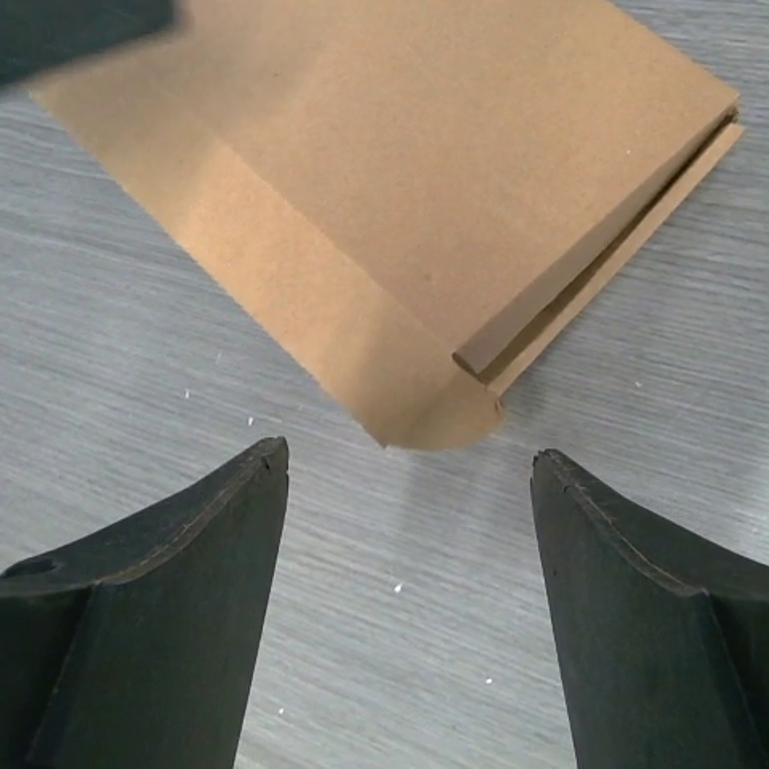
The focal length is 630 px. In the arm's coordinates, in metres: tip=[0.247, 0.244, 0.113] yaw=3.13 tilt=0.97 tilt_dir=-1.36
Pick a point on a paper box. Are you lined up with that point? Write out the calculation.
Paper box: pixel (414, 183)
Spot straight below the gripper: (490, 445)
Gap right in the image ≈ -0.006 m
Gap up in the image ≈ 0.076 m
Image right, in the arm's axes = (cos(yaw), sin(yaw)) = (cos(3.13), sin(3.13)) = (-1.000, 0.012)
Image up, in the arm's axes = (-sin(yaw), cos(yaw)) = (-0.012, -1.000)
Move = gap right × image right + gap up × image up = -0.006 × (-1.000, 0.012) + 0.076 × (-0.012, -1.000) = (0.005, -0.076) m
New position = tip + move = (0.247, 0.244) + (0.005, -0.076) = (0.252, 0.168) m
Length of the move = √(0.005² + (-0.076)²) = 0.076 m
Lined up (within 0.02 m)? 0.076 ≥ 0.02, so no
